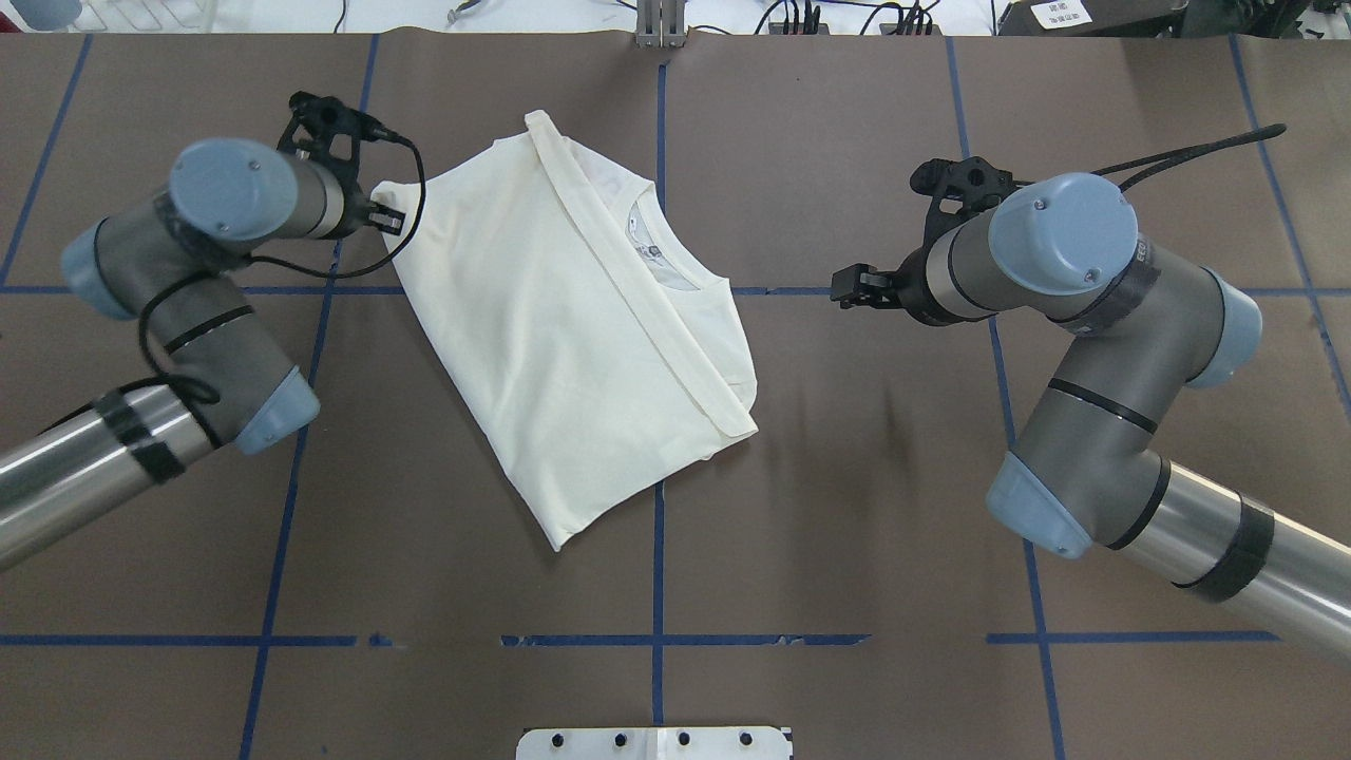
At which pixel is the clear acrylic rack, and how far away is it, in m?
(107, 16), 1.160 m
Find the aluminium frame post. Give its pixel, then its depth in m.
(660, 23), 0.990 m
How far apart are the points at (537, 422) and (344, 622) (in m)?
0.28
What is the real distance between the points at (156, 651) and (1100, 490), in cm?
87.1
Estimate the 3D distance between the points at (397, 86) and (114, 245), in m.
0.51
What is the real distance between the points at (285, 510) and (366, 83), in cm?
58.0
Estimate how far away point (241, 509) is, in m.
0.80
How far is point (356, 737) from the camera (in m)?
0.72
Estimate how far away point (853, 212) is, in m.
0.94
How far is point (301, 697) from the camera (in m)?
0.73
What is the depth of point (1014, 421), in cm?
84.6
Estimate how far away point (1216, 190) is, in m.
0.96
